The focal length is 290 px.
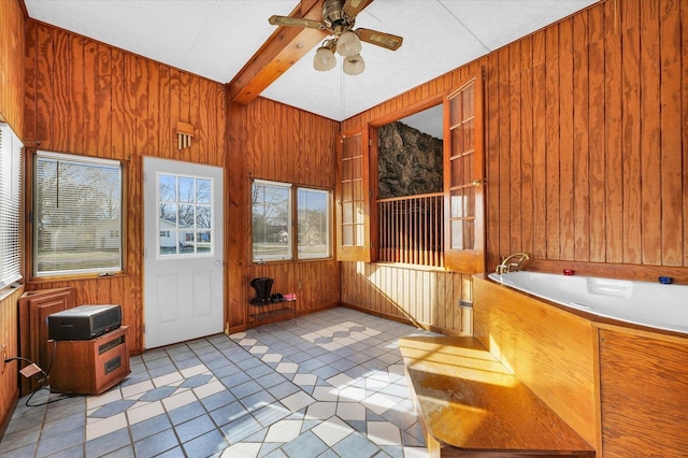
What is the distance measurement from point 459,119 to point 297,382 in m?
3.06

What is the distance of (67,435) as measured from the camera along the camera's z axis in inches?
67.2

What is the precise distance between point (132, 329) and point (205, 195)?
158 cm

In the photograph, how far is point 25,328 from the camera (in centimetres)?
218

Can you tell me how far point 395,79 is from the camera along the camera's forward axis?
11.4 feet

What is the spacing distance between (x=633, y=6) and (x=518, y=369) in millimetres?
2821

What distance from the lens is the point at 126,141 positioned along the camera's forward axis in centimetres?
287

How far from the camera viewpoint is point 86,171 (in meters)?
2.70

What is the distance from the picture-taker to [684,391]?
1067 mm

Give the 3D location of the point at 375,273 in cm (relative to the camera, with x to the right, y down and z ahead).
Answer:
(47, 67, 429)

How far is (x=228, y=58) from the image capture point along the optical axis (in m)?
3.03

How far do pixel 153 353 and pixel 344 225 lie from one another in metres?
2.89

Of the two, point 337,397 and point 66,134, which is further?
point 66,134

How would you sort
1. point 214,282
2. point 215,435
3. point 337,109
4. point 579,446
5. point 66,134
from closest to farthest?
point 579,446 → point 215,435 → point 66,134 → point 214,282 → point 337,109

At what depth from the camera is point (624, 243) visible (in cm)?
223

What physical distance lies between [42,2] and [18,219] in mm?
1712

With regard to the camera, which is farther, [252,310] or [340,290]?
[340,290]

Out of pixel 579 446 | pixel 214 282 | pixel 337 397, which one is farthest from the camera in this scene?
pixel 214 282

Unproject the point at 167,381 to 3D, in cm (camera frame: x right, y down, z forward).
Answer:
(-145, 124, 235)

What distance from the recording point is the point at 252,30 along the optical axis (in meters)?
2.61

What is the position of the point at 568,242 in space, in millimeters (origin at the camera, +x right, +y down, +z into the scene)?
(1960, 117, 2510)

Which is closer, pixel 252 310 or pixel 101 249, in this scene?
pixel 101 249

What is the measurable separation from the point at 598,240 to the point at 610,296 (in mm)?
459
